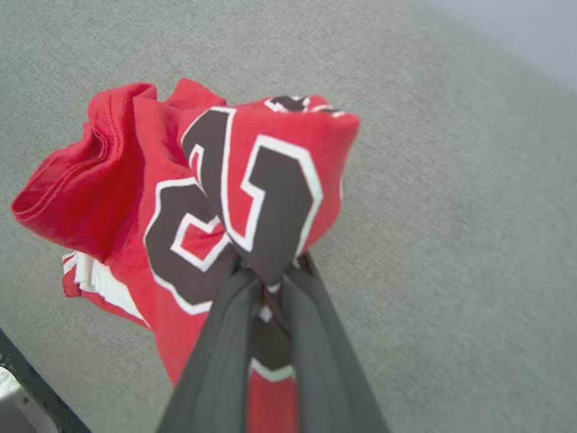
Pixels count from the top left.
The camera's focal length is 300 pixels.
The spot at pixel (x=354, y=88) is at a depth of two hundred sixty-three millimetres.
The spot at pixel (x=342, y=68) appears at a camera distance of two hundred sixty-nine millimetres.
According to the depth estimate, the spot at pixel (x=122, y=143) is one hundred forty-one millimetres from the camera.
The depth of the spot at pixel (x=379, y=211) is two hundred thirty-one millimetres.
